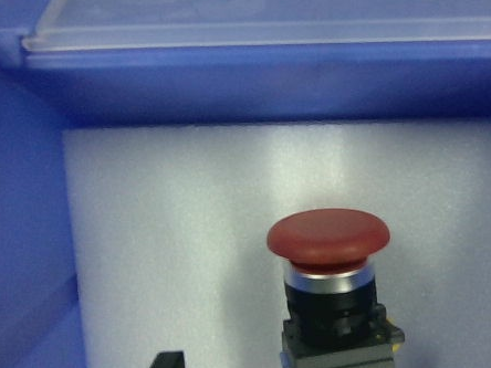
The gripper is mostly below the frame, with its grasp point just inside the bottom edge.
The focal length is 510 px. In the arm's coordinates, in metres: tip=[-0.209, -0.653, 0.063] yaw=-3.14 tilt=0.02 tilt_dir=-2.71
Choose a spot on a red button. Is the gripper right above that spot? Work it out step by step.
Red button: at (328, 277)
Going straight down, the gripper lands at: (337, 361)
Error right in the picture: about -0.002 m
Error up in the picture: about 0.027 m
Picture right, in the arm's axes = (cos(yaw), sin(yaw)) = (cos(-3.14), sin(-3.14)) = (-1.000, -0.002)
Picture up, in the arm's axes = (-sin(yaw), cos(yaw)) = (0.002, -1.000)
Move = error right * picture right + error up * picture up = -0.002 * (-1.000, -0.002) + 0.027 * (0.002, -1.000) = (0.002, -0.027) m
Target = tip + move = (-0.209, -0.653) + (0.002, -0.027) = (-0.207, -0.680) m
Distance to move = sqrt(0.002^2 + (-0.027)^2) = 0.027 m
Lined up (within 0.02 m)? 0.027 >= 0.02, so no
